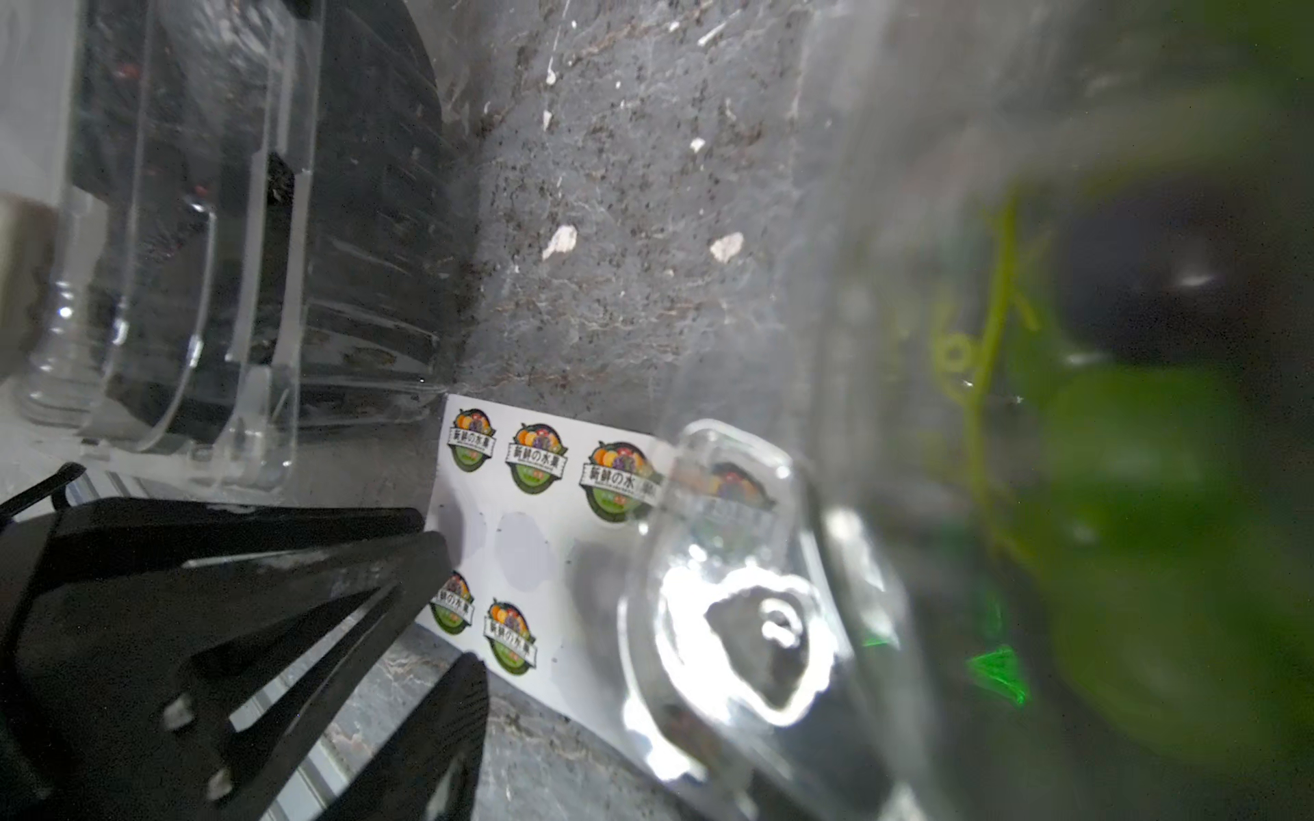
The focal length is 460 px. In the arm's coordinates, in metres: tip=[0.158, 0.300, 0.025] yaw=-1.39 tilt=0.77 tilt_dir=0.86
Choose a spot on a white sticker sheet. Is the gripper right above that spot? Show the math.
White sticker sheet: pixel (526, 548)
Spot straight below the gripper: (668, 649)
Gap right in the image ≈ -0.046 m
Gap up in the image ≈ 0.017 m
Image right, in the arm's axes = (cos(yaw), sin(yaw)) = (cos(-1.39), sin(-1.39)) = (0.180, -0.984)
Image up, in the arm's axes = (-sin(yaw), cos(yaw)) = (0.984, 0.180)
Move = gap right × image right + gap up × image up = -0.046 × (0.180, -0.984) + 0.017 × (0.984, 0.180) = (0.008, 0.048) m
New position = tip + move = (0.158, 0.300) + (0.008, 0.048) = (0.166, 0.348) m
Distance to move = √(0.008² + 0.048²) = 0.049 m
Lined up (within 0.02 m)? 0.049 ≥ 0.02, so no
